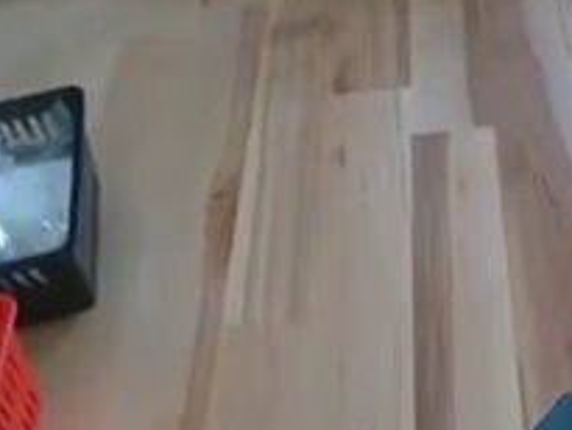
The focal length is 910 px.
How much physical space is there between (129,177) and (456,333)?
0.204 meters

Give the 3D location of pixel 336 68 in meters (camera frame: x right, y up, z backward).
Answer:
(0.030, 0.083, -0.526)

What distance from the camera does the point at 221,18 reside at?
1.914ft

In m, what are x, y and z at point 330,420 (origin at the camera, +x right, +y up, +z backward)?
(0.019, -0.084, -0.374)

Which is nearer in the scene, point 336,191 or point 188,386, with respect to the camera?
point 188,386

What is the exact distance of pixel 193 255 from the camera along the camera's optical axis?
45.6 centimetres

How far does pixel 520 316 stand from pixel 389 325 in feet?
0.190

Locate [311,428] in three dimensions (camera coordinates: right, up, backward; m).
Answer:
(0.011, -0.087, -0.374)

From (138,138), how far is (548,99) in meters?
0.222

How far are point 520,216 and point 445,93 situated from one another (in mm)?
100

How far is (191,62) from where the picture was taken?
0.560 metres

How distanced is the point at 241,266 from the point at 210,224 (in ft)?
0.112

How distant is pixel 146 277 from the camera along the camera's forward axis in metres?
0.454

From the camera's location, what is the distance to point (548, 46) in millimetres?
497

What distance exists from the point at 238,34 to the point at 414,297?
233 millimetres

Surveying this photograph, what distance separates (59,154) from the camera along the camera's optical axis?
0.462 m

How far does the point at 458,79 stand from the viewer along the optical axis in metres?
0.495

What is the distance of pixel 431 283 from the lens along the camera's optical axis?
40.7 cm

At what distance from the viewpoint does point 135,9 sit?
0.610 m
